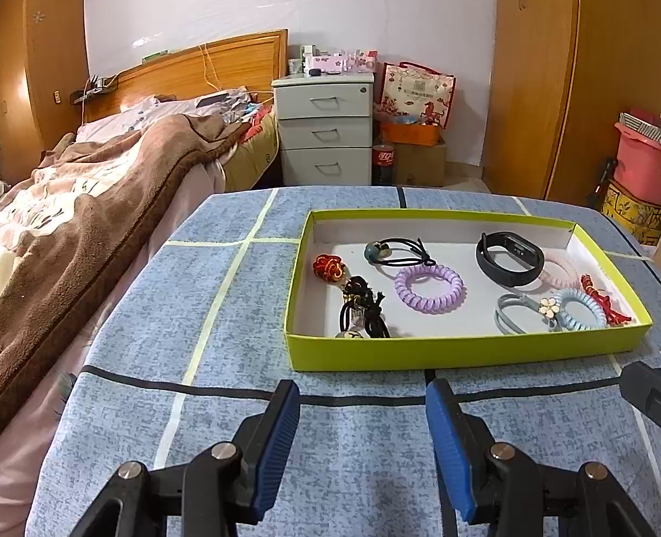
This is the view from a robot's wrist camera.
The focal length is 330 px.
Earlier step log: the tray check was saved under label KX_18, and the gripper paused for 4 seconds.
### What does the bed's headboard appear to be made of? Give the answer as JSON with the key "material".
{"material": "wood"}

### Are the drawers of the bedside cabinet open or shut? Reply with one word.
Shut

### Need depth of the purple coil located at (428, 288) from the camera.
25.1 cm.

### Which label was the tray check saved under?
The tray check was saved under the label KX_18.

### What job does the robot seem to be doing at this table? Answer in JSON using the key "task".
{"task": "picking up or sorting small accessories in a shallow box"}

